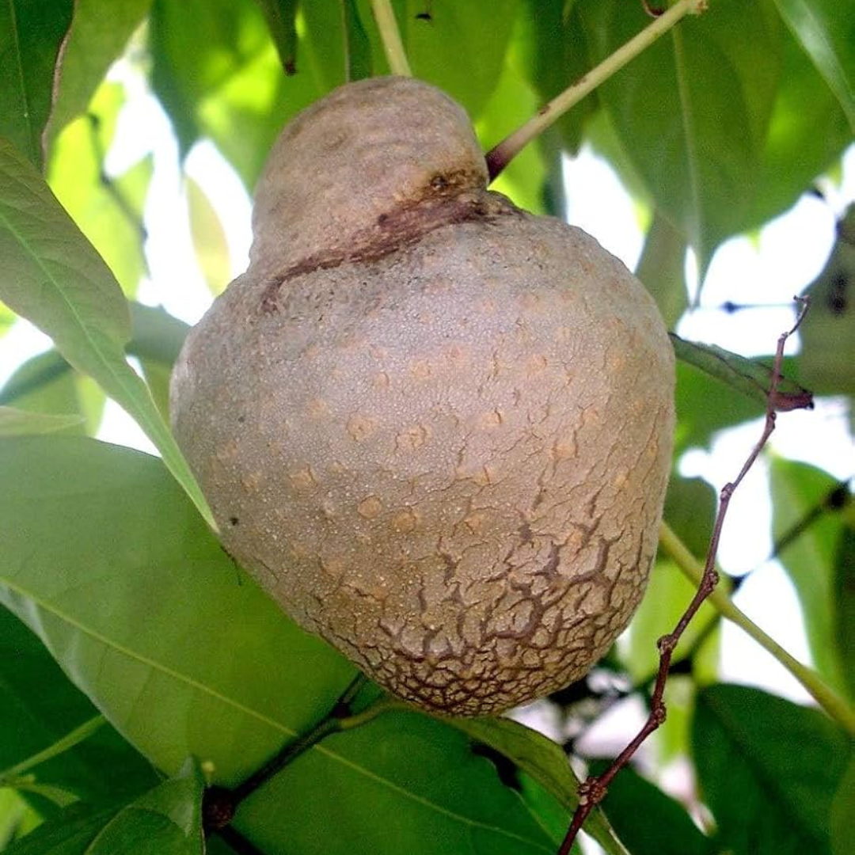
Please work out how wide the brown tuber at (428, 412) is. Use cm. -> Just about 7.5cm.
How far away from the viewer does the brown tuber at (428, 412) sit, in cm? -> Somewhere near 27.2cm.
